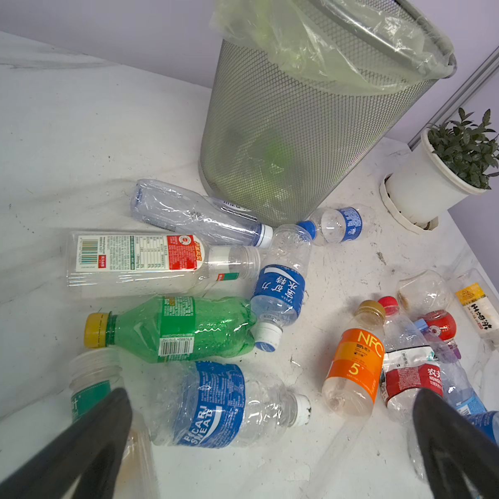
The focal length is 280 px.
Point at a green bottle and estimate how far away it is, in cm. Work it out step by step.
Position in the image: (185, 329)
Opposite edges: (85, 329), (250, 329)
Size in pixels = 250 - 85 = 165 px
Physical size ~ 15.5 cm
Distance = focal length * physical size / size in pixels = 280 * 15.5 / 165 = 26.3 cm
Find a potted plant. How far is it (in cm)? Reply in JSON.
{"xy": [449, 165], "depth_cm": 54.8}
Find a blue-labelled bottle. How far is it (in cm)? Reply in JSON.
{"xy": [216, 406], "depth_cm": 24.6}
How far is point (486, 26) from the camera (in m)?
0.66
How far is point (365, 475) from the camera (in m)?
0.33
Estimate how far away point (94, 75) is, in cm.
46.4
